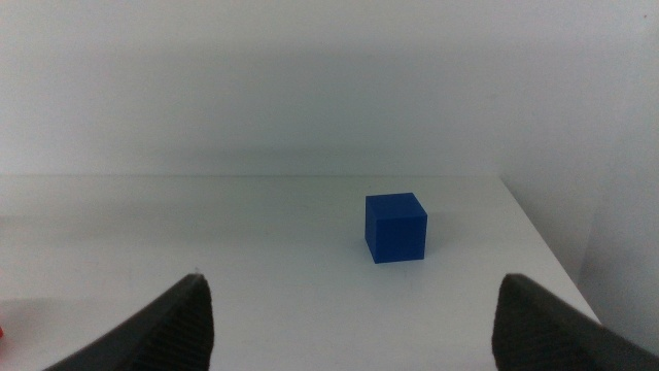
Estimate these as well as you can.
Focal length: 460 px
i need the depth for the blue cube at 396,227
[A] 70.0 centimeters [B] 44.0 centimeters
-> B
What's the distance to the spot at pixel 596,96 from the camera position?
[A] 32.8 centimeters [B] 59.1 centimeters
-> B
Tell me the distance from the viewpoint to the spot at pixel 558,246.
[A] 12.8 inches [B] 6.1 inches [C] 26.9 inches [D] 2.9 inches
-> C
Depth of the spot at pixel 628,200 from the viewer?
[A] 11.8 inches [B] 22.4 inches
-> B
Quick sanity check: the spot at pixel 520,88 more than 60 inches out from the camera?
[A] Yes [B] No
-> B
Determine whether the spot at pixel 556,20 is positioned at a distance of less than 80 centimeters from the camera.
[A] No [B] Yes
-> B
